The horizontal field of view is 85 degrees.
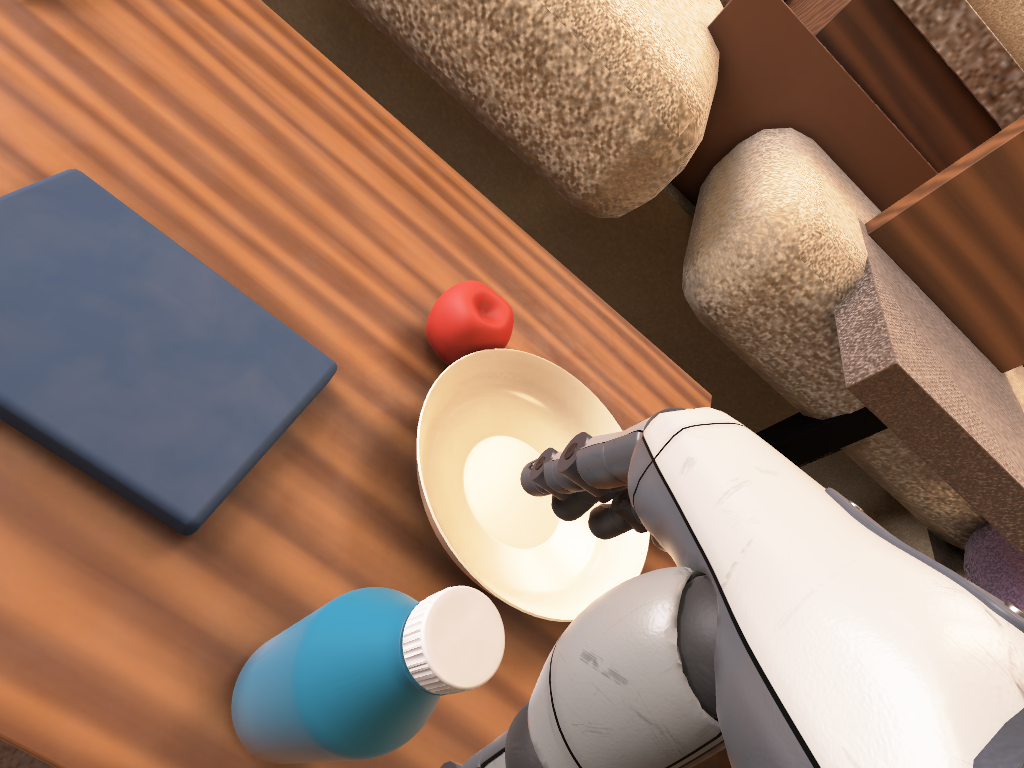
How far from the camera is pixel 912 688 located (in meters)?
0.061

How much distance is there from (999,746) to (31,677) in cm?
38.2

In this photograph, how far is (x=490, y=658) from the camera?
0.642 ft

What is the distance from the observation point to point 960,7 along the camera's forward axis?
2.761 feet

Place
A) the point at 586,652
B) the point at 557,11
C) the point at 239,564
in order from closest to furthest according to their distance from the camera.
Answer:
the point at 586,652, the point at 239,564, the point at 557,11

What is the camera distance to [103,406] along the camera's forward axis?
0.330 m

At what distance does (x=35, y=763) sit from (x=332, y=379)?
52.3 centimetres

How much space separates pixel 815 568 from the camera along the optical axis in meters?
0.077

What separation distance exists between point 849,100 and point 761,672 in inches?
46.56

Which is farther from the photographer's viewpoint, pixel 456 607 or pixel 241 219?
pixel 241 219

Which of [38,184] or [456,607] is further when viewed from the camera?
[38,184]

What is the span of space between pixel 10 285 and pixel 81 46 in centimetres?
28.3

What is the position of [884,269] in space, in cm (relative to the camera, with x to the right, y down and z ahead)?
(55.4, -17.0, 82.8)

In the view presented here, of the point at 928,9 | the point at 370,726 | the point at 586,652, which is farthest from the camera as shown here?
the point at 928,9

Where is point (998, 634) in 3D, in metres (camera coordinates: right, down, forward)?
(0.057, 0.029, 0.065)

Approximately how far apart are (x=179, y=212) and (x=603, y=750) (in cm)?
50.4

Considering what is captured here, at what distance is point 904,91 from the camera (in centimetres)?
95.0

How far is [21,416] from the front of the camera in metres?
0.307

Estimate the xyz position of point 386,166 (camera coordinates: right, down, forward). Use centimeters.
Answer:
(-14.3, -24.9, 63.6)

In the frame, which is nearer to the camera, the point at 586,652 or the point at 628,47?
the point at 586,652

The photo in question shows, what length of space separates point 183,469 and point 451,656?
0.237m

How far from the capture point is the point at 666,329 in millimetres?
1313

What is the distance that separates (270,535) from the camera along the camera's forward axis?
1.228ft
